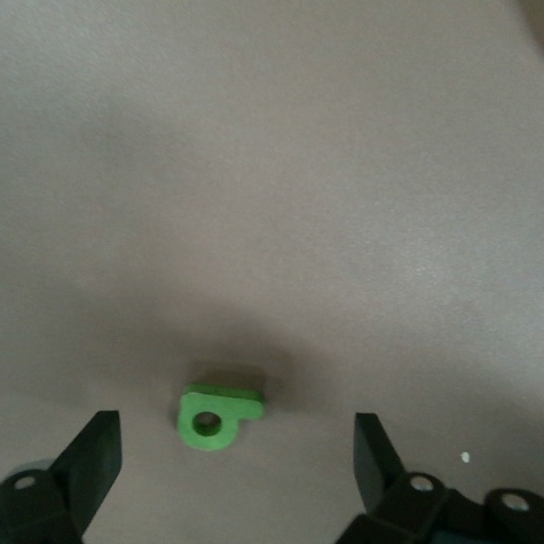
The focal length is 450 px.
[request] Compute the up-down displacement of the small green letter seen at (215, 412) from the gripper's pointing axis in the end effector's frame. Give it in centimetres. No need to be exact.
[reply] 1 cm up in the wrist view.
